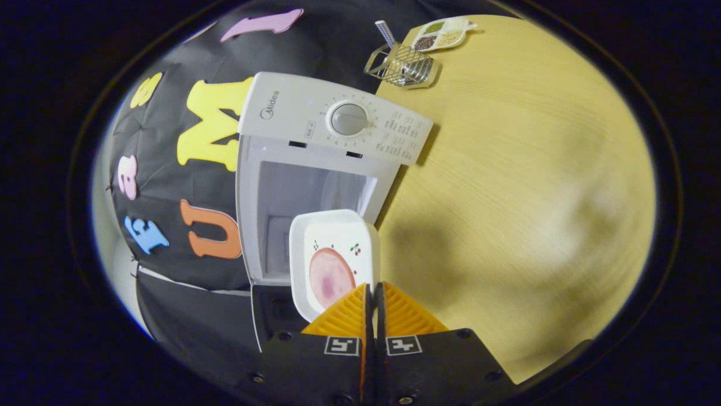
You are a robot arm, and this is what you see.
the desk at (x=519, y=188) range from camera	13.4 centimeters
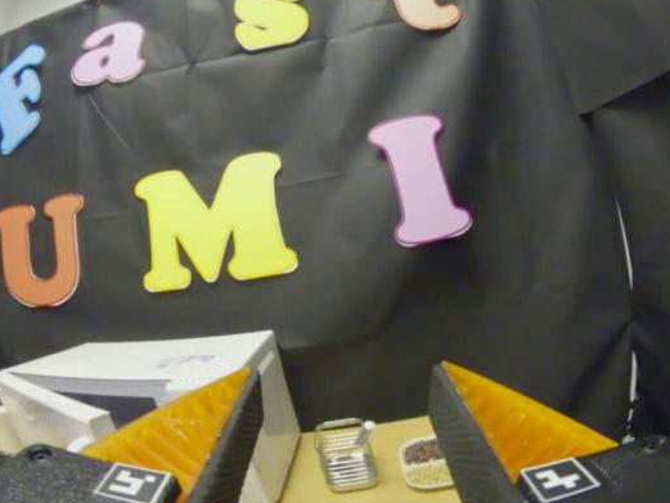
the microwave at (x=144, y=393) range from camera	47.6 centimeters
